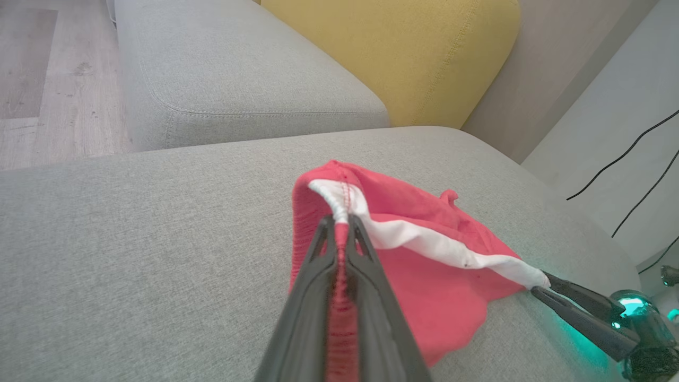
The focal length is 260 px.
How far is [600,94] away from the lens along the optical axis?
2.724 feet

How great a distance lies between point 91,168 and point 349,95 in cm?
51.5

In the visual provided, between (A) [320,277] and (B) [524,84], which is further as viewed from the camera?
(B) [524,84]

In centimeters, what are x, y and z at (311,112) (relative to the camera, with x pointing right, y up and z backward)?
(-5.9, 18.9, -54.2)

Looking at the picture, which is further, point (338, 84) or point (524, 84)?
point (524, 84)

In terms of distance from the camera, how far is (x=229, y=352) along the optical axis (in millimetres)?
157

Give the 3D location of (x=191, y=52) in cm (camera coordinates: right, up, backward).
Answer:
(-30.4, 30.8, -51.7)

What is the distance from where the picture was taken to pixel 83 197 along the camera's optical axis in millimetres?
208

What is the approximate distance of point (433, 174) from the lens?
0.390 metres

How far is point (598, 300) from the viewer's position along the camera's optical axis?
24.5 centimetres

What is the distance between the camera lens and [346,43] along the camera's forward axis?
33.60 inches

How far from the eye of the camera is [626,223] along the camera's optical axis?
0.848m

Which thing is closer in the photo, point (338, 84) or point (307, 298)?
point (307, 298)

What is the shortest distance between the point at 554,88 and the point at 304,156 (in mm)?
782

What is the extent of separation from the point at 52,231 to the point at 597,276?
1.994ft

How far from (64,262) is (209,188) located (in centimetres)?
11.8

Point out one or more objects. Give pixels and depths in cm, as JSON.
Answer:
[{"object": "light wall", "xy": [599, 106], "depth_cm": 84.1}]

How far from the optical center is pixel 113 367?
135mm
